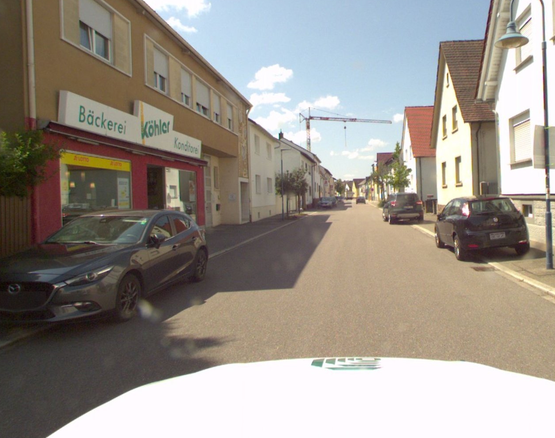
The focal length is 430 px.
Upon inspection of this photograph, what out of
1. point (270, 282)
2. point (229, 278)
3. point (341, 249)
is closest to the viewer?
point (270, 282)

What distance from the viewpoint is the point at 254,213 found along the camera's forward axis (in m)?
28.9

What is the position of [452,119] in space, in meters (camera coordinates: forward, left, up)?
(21.48, -9.44, 5.22)

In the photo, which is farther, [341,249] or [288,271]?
[341,249]

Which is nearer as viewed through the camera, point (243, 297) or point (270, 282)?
point (243, 297)

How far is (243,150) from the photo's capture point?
27.4 m

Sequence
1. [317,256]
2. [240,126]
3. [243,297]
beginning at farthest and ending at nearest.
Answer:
[240,126]
[317,256]
[243,297]

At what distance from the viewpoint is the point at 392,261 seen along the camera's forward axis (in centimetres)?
970

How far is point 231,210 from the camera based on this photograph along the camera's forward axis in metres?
25.9

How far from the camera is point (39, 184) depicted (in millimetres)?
9519

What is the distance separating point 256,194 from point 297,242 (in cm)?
1512

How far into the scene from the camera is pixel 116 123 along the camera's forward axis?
479 inches

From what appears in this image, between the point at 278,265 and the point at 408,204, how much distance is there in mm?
13551

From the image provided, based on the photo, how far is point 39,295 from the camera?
551 cm

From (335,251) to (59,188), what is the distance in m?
6.74

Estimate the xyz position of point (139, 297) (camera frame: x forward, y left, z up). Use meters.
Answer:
(6.40, 1.87, -1.07)

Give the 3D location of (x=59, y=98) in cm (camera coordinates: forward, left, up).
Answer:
(1007, 467, 263)

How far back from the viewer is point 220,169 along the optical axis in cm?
2583

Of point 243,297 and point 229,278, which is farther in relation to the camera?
point 229,278

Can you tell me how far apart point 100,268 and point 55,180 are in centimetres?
527

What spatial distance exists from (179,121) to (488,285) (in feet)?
44.0

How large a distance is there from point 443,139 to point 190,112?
578 inches

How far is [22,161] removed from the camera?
8257mm
